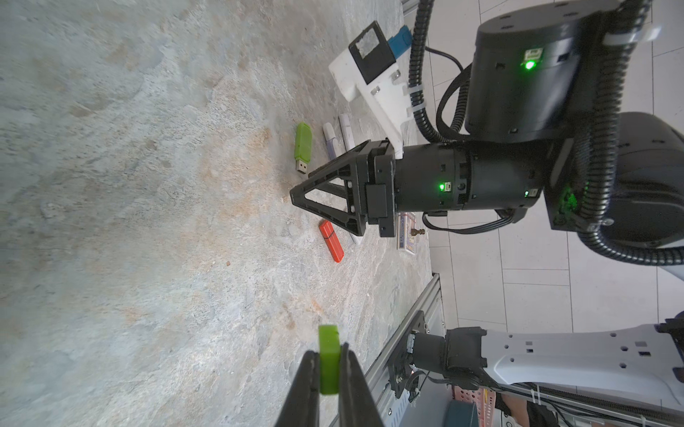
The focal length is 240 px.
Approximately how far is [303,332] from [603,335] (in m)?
0.38

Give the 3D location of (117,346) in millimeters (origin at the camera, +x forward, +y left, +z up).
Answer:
(135, 121, -65)

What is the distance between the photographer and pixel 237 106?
0.680 feet

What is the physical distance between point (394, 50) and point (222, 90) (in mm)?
142

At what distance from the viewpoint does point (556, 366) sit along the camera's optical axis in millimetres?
316

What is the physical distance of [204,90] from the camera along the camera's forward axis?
0.18 metres

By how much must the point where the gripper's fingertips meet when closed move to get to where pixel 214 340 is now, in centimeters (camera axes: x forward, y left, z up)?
(8.3, 8.8, -3.1)

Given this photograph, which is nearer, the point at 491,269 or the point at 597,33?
the point at 597,33

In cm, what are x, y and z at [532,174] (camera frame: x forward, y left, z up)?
(18.2, -15.3, 3.6)

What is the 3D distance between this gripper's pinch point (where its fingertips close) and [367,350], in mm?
298

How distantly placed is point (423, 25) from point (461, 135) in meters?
0.08

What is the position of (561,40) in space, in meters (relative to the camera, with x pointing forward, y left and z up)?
(0.133, -0.127, 0.096)

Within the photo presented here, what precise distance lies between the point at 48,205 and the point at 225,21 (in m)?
0.18

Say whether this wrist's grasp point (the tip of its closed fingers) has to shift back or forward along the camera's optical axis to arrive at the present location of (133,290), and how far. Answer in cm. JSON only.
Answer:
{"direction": "forward", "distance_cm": 4.7}

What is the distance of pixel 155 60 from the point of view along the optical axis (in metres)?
0.16

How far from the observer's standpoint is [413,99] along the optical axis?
0.20 m

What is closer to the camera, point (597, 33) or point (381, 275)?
point (597, 33)

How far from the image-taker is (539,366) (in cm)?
32.7

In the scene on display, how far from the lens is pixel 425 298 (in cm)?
59.5

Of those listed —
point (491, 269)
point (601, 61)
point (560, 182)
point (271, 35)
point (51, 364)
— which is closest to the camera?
point (51, 364)

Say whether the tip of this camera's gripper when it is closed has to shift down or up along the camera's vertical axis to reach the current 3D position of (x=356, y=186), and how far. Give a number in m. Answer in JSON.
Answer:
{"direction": "up", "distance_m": 0.080}

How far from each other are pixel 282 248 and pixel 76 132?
157mm

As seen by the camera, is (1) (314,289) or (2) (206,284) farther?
(1) (314,289)

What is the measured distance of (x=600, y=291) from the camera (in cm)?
55.0

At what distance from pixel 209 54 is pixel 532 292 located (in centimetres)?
80.9

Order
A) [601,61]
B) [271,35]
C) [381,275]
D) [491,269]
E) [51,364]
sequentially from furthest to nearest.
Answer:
[491,269] > [381,275] > [271,35] > [601,61] > [51,364]

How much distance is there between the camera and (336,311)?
1.000ft
